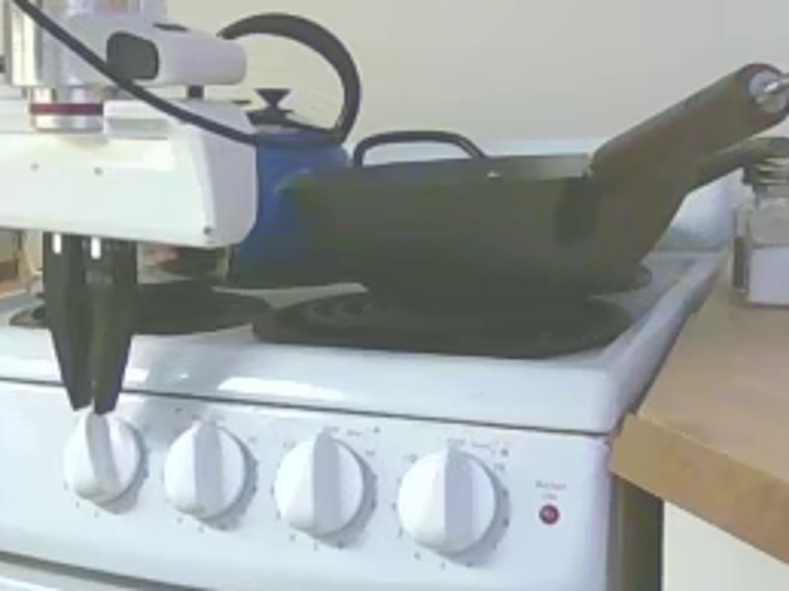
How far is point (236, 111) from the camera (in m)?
0.607
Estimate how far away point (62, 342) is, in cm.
66.5
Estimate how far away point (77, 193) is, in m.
0.638
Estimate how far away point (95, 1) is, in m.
0.602
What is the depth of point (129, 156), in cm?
61.9
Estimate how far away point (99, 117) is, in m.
0.622
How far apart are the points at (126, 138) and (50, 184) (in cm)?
5.8
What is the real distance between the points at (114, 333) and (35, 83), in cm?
14.2
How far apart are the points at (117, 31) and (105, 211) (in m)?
0.095
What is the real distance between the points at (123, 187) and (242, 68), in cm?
8.6
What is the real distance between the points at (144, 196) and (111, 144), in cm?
3.5
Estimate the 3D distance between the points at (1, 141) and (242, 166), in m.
0.151
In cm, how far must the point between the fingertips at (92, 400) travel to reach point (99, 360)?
3.2
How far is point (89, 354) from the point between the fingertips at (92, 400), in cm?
3.2
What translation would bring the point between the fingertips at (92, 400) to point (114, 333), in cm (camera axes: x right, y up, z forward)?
1.3, 3.9, -1.5
